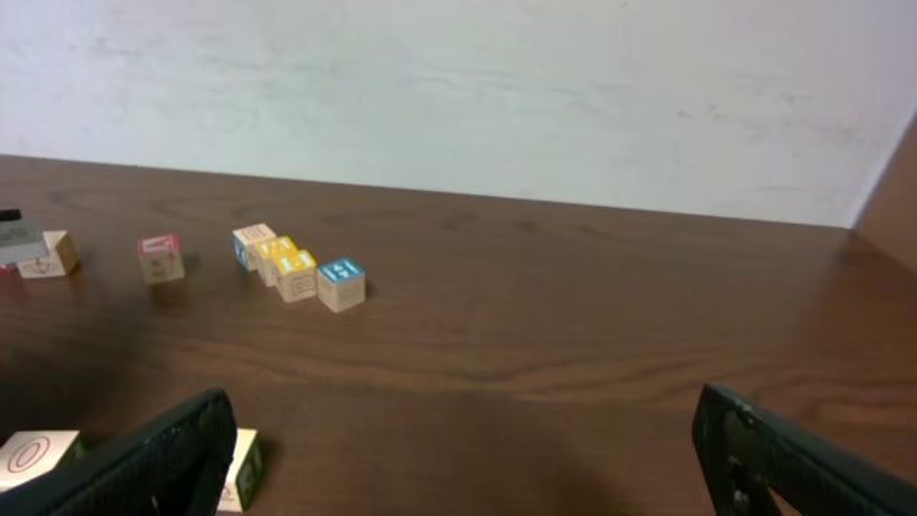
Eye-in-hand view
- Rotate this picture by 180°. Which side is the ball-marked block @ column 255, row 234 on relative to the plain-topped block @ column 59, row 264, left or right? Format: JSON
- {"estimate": "left"}
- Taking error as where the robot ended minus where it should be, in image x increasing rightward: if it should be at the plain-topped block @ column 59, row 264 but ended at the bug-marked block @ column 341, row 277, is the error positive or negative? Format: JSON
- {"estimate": "positive"}
